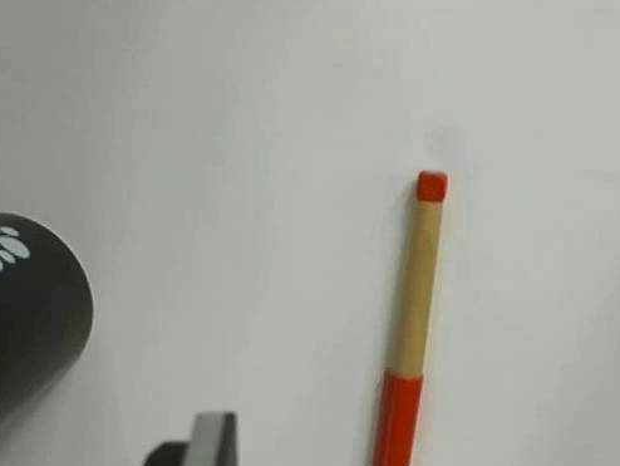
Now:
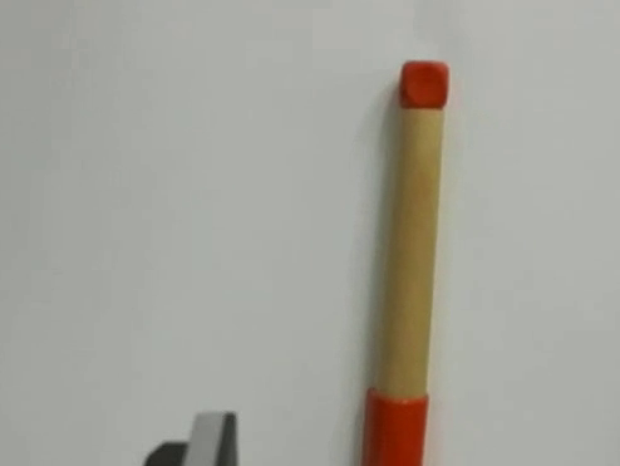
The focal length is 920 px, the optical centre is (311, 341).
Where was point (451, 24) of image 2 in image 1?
[449, 149]
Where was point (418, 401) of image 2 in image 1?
[416, 378]
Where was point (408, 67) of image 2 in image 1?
[421, 174]
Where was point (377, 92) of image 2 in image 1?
[399, 189]
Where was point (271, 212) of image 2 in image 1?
[331, 255]
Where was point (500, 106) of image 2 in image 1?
[479, 199]
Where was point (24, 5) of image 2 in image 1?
[184, 116]
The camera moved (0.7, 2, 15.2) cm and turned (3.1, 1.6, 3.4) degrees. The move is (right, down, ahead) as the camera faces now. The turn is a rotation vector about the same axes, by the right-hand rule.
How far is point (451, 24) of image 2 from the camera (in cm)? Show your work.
Match in image 1: (449, 149)
Lens distortion: small
Without the rotation = (449, 149) rotated by (-3.1, -1.6, -3.4) degrees = (412, 194)
Parallax in y = 194 − 24 = 170 px
Pixels from centre = 194 − 341 = -147 px
Depth = (focal length × move down − pixels from centre × move ahead) / parallax = (920 × 2 − (-147) × 15.2) / 170 = (1840 − (-2234.4)) / 170 = 4074.4 / 170 = 24.0 cm
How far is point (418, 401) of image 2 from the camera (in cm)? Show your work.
Match in image 1: (416, 378)
Lens distortion: small
Without the rotation = (416, 378) rotated by (-3.1, -1.6, -3.4) degrees = (394, 422)
Parallax in x = 394 − 418 = -24 px
Pixels from centre = 394 − 311 = 83 px
Depth = (focal length × move right − pixels from centre × move ahead) / parallax = (920 × 0.7 − 83 × 15.2) / (-24) = (644 − 1261.6) / (-24) = -617.6 / (-24) = 25.7 cm
